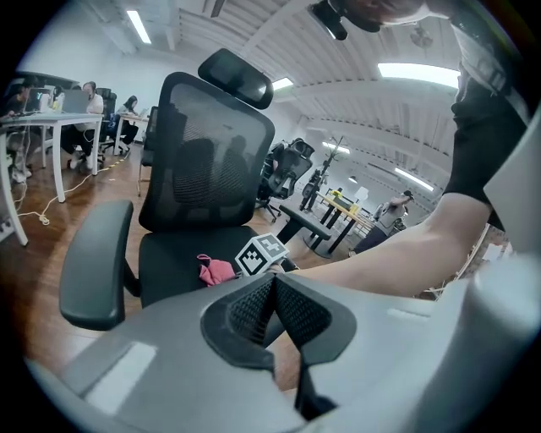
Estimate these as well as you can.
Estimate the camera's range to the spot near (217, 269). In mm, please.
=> It's roughly 338 millimeters from the lens.
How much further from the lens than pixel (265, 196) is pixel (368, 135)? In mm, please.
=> by 555 millimeters
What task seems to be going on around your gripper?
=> Handling a small pink item on a chair
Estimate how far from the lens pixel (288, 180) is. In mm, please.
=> About 1608 millimeters from the camera.
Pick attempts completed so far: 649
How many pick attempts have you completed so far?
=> I have completed 649 pick attempts so far.
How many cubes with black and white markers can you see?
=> Just one
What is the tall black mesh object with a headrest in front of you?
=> It is an office chair.
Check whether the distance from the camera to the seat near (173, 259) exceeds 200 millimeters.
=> Yes
